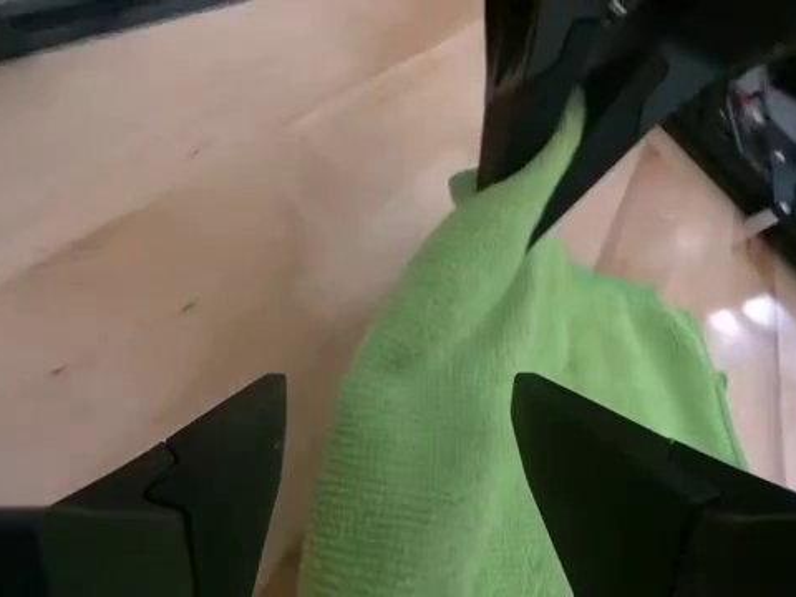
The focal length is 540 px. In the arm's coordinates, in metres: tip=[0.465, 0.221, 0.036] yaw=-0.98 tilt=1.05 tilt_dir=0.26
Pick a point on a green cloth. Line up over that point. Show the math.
Green cloth: pixel (430, 523)
Going straight down, the gripper lands at: (349, 433)
Error right in the picture ≈ 0.021 m
Error up in the picture ≈ -0.019 m
Picture right, in the arm's axes = (cos(yaw), sin(yaw)) = (cos(-0.98), sin(-0.98)) = (0.557, -0.830)
Picture up, in the arm's axes = (-sin(yaw), cos(yaw)) = (0.830, 0.557)
Move = error right × picture right + error up × picture up = 0.021 × (0.557, -0.830) + (-0.019) × (0.830, 0.557) = (-0.004, -0.028) m
Target = tip + move = (0.465, 0.221) + (-0.004, -0.028) = (0.461, 0.193) m
Distance to move = √((-0.004)² + (-0.028)²) = 0.028 m
Already lined up (within 0.02 m)? 0.028 ≥ 0.02, so no
